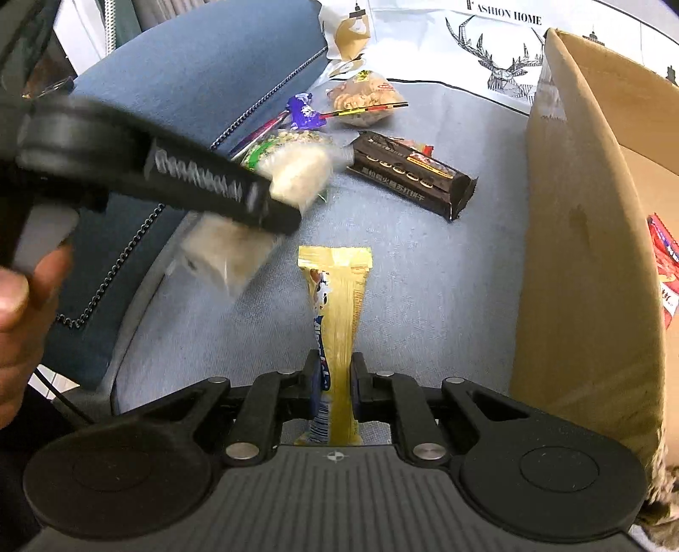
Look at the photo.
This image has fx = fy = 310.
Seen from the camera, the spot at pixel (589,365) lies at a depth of 8.9 centimetres.
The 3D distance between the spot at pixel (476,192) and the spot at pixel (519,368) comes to 14.8 centimetres.
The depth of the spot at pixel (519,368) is 16.1 centimetres.
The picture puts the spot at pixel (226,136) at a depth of 28.8 centimetres.
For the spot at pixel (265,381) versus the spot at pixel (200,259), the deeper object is the spot at pixel (200,259).
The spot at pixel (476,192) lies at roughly 23.9 centimetres from the camera.
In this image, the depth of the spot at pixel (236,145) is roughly 28.6 centimetres.
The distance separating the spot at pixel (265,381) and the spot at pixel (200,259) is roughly 10.2 centimetres.
